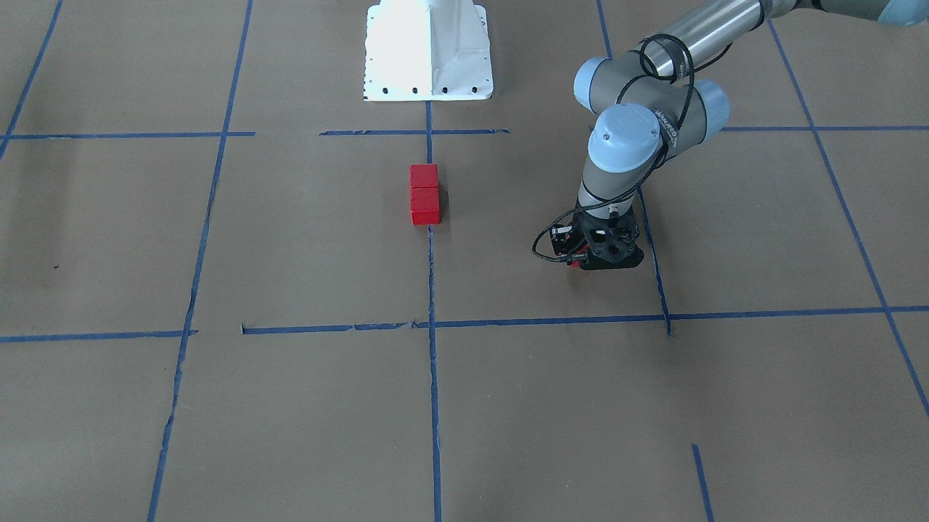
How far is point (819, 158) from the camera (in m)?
1.013
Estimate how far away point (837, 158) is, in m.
1.014
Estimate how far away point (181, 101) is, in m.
1.005
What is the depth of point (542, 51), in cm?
110.2
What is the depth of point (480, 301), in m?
0.855
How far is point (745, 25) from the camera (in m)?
0.744
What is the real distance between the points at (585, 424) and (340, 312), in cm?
43.6
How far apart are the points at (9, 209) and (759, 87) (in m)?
1.479
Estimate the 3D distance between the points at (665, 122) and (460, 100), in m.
0.514
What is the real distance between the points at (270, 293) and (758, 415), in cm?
81.9
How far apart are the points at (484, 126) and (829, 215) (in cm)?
68.6
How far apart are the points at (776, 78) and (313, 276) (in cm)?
106.1
